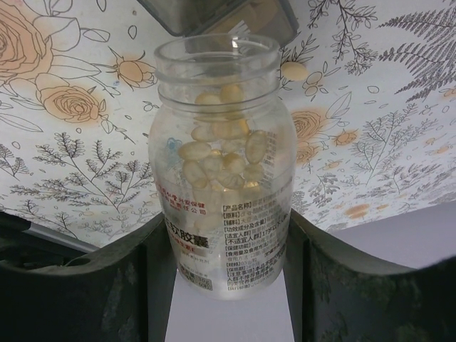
The span of the pill bottle located at <222, 135> from edge to edge is 4.6cm.
The longest visible dimension of the pill bottle located at <222, 135> is 9.4cm.
